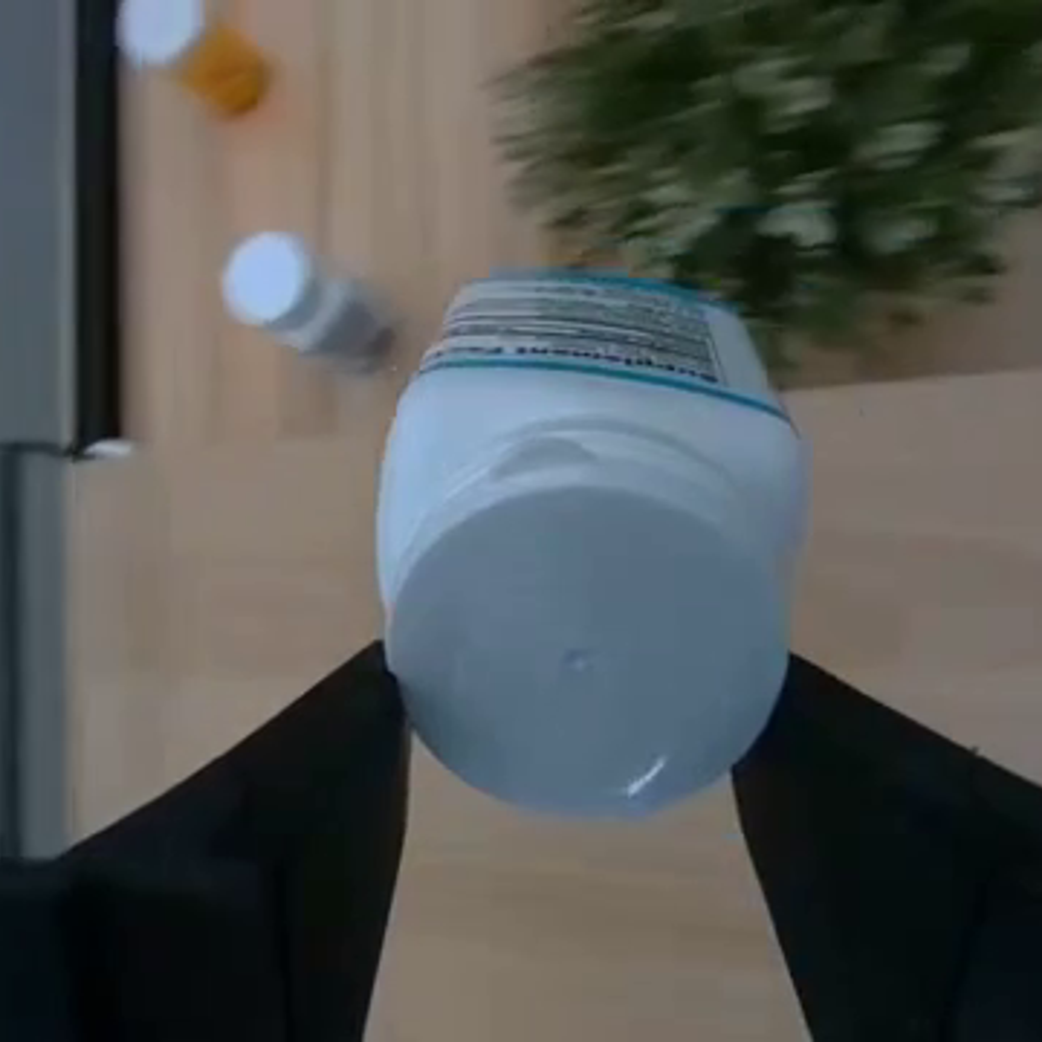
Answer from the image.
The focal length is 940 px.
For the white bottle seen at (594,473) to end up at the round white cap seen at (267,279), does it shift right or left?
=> Left.
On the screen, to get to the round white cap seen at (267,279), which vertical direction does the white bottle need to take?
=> Up.
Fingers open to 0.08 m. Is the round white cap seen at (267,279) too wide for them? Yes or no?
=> No.
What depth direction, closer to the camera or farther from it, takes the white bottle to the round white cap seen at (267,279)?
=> Farther.
